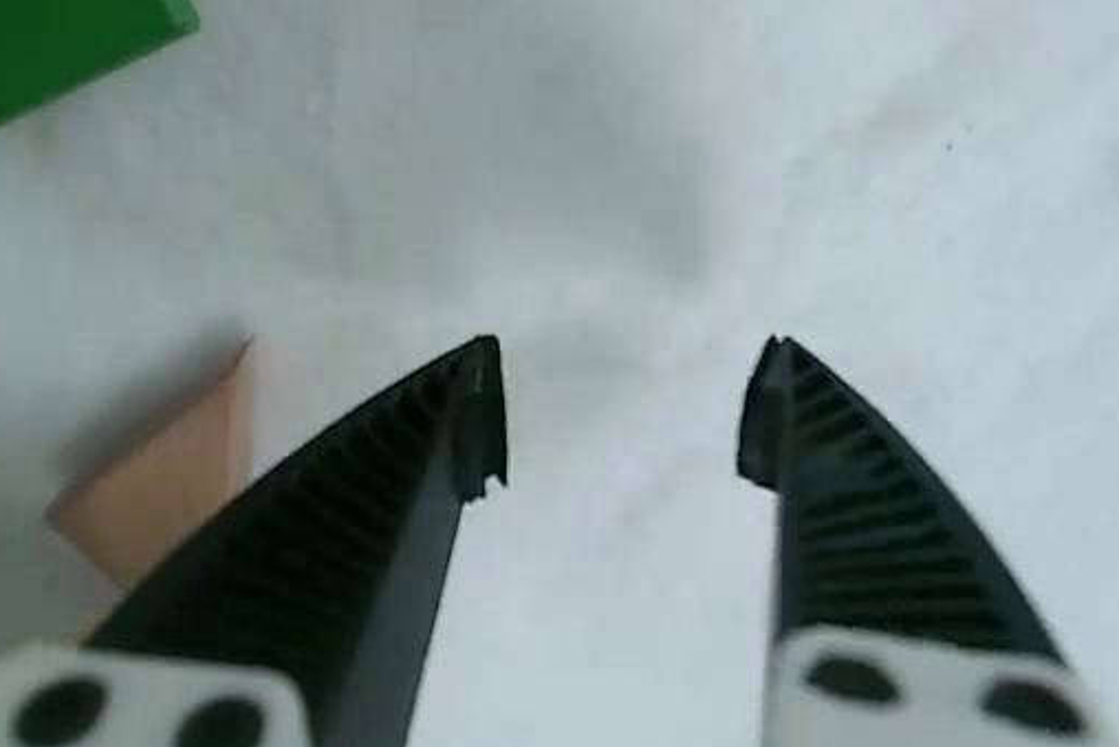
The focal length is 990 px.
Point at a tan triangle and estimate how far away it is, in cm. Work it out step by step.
Location: (172, 468)
Opposite edges: (81, 552), (252, 399)
Span in pixels = √((252 - 81)² + (552 - 399)²) = 229 px
Real span ≈ 2.8 cm
Distance = focal length · real span / span in pixels = 990 · 2.8 / 229 = 12.1 cm
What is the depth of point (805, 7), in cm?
12.7
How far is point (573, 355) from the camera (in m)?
0.132
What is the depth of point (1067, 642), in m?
0.150
